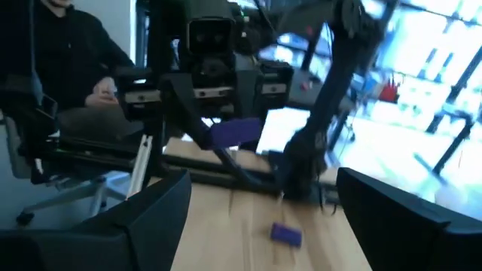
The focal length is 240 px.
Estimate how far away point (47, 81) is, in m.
1.013
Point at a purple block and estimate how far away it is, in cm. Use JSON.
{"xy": [285, 234], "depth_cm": 48.6}
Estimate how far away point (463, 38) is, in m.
3.093
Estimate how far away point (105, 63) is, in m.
1.236
